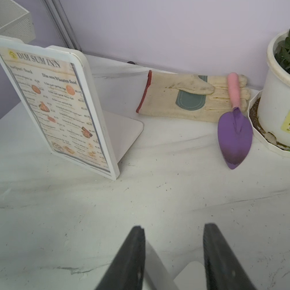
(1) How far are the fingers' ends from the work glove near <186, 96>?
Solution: Around 38.1 centimeters, I'd say.
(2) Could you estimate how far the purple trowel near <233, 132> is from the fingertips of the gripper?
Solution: 28.9 centimeters in a straight line.
